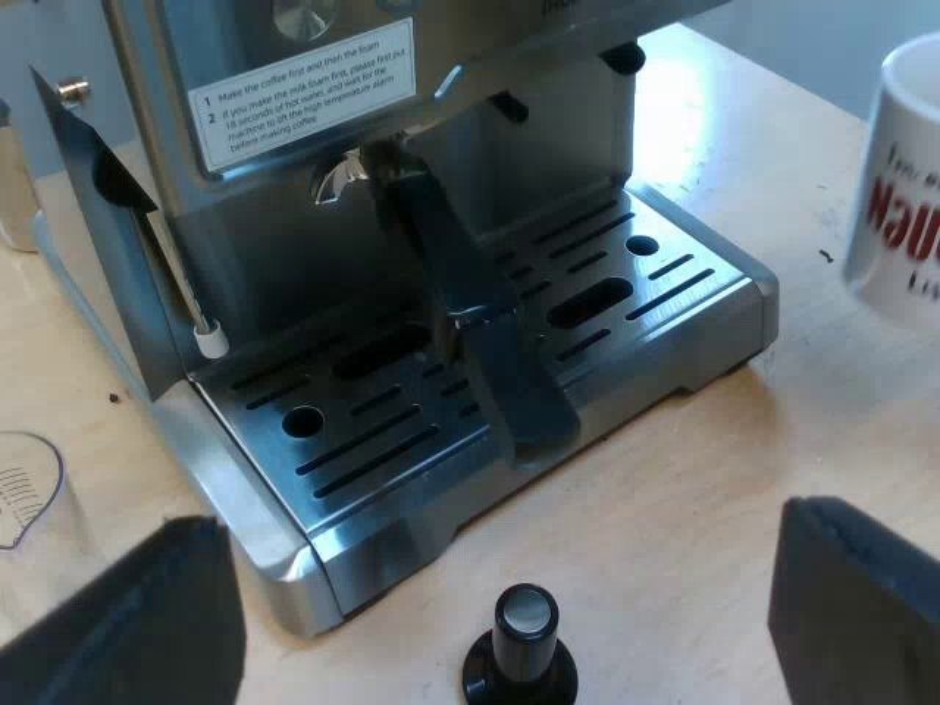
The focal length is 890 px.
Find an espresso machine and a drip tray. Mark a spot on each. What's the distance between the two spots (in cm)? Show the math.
Espresso machine: at (347, 235), depth ≈ 43.8 cm
Drip tray: at (367, 436), depth ≈ 41.1 cm
Offset across the image ≈ 9.8 cm
Depth offset = 43.8 − 41.1 = 2.7 cm
Straight-line distance = √(offset across the image² + depth offset²) = √(9.8² + 2.7²) = 10.2 cm
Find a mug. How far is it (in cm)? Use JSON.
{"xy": [892, 263], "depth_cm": 38.5}
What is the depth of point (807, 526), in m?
0.108
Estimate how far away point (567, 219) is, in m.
0.524
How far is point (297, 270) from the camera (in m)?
0.429
